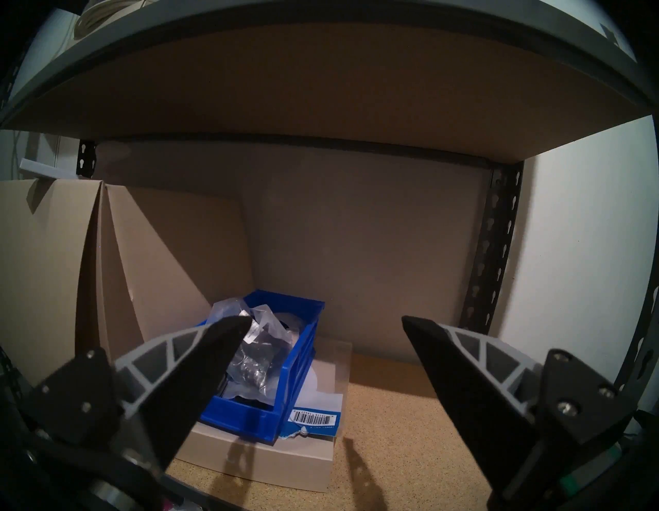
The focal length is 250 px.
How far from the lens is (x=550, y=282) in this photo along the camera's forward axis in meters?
0.392

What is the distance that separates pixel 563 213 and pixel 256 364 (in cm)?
53.1

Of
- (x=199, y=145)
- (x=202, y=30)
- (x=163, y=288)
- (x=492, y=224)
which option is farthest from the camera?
(x=199, y=145)

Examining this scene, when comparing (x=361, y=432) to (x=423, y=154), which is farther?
(x=423, y=154)

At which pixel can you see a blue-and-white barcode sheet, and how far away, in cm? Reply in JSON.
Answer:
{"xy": [313, 417], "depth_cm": 23.3}

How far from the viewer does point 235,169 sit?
0.460 meters

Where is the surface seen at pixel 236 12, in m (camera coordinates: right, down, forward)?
(-0.051, -0.136, 0.114)

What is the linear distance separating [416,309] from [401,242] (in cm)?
12.3

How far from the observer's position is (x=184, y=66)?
0.593 ft

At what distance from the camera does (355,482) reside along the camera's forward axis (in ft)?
0.688

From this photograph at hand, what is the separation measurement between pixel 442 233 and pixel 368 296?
0.167 metres

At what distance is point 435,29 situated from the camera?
113 mm

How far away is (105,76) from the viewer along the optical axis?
0.177m

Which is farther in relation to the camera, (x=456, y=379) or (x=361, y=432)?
(x=361, y=432)

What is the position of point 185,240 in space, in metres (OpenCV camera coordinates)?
(-0.171, -0.016, 0.289)

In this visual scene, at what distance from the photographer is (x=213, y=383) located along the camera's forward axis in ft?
0.269

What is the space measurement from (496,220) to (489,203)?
31 millimetres

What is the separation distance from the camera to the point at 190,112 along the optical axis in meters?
0.318

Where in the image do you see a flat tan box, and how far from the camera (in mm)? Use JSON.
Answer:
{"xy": [271, 467], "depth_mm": 193}
